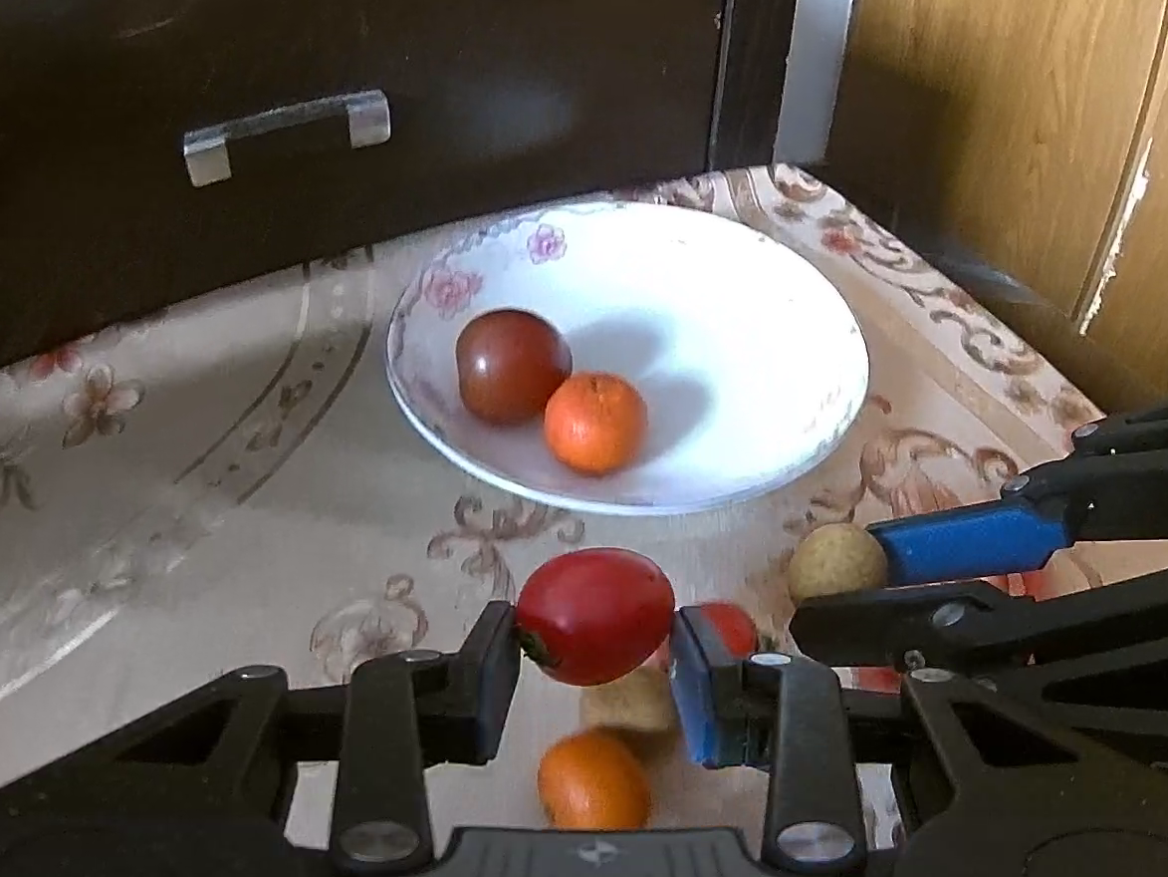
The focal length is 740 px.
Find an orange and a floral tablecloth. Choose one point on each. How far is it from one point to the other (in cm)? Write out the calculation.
Orange: pixel (595, 423), depth ≈ 24.5 cm
Floral tablecloth: pixel (122, 515), depth ≈ 24.1 cm
Offset in the image plane ≈ 18.4 cm
Depth offset = 24.5 - 24.1 = 0.4 cm
Distance = √(offset in the image plane² + depth offset²) = √(18.4² + 0.4²) = 18.4 cm
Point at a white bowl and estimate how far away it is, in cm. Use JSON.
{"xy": [790, 316], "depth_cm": 30.6}
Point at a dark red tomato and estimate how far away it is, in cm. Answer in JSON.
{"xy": [513, 366], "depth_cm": 25.4}
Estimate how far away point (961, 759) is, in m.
0.070
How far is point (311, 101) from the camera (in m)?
0.284
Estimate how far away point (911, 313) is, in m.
0.347
